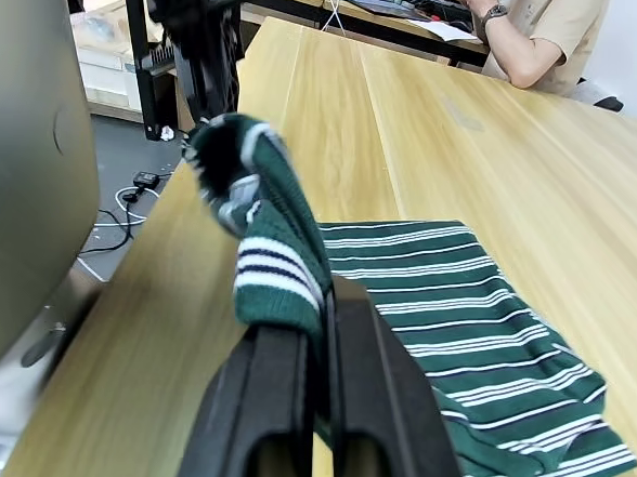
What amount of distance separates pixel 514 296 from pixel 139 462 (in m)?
0.28

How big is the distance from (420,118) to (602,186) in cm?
28.0

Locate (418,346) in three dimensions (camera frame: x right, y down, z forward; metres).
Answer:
(0.068, 0.073, 0.219)

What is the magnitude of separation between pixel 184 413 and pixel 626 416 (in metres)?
0.28

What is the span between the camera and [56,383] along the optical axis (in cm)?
17.2

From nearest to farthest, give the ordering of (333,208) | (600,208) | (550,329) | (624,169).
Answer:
1. (550,329)
2. (333,208)
3. (600,208)
4. (624,169)

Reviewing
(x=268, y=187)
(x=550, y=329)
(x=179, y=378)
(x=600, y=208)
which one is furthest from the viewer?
(x=600, y=208)

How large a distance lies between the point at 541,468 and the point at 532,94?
0.88m

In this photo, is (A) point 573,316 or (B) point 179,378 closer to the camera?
(B) point 179,378

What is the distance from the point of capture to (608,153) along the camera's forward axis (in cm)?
58.5

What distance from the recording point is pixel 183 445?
0.16 metres

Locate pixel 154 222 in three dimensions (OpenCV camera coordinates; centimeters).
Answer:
(-13.2, -1.3, 26.8)

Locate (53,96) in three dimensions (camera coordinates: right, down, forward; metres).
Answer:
(-0.122, -0.065, 0.155)

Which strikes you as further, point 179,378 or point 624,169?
point 624,169

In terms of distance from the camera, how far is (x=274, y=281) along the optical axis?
0.223 feet

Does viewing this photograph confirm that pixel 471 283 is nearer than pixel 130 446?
No

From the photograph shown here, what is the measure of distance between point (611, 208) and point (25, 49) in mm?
584

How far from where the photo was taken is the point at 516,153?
508mm

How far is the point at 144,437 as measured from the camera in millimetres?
161

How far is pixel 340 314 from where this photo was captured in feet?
0.22

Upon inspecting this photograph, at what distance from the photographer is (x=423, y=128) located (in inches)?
20.16

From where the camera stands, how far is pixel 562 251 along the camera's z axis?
33.8cm

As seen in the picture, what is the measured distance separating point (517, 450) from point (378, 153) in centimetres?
33.7
